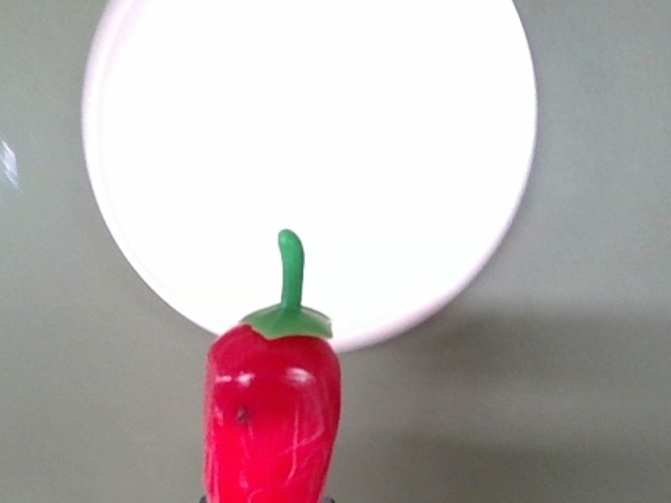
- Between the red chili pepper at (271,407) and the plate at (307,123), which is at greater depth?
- The plate, it's more distant.
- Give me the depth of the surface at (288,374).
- The depth is 11.9 cm.
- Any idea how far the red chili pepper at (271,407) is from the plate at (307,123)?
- Roughly 18.6 cm.
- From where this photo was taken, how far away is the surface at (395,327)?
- About 26.1 cm.
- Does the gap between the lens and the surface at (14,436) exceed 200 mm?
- Yes.
